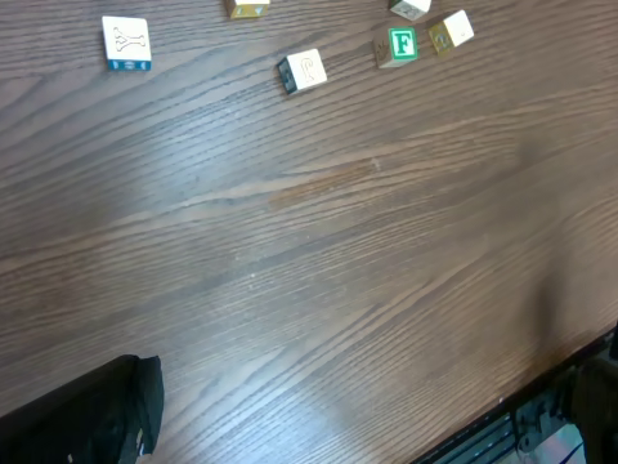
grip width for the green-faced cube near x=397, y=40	4 centimetres
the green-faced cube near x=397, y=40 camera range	41 centimetres
